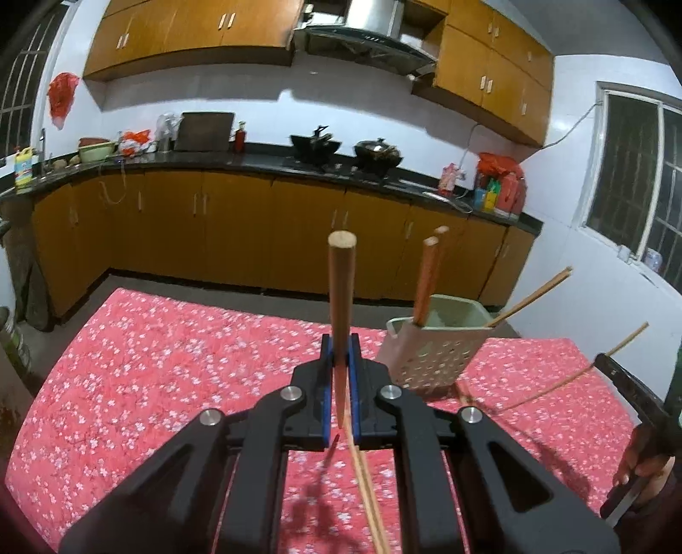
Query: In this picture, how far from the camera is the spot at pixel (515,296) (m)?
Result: The camera sees the spot at pixel (515,296) at a depth of 1.80 meters.
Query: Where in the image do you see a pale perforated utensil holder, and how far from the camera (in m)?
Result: (431,354), 0.29 meters
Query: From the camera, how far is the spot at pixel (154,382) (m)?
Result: Seen from the camera, the spot at pixel (154,382) lies at a depth of 0.26 meters.
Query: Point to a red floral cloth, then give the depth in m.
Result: (171,362), 0.29 meters
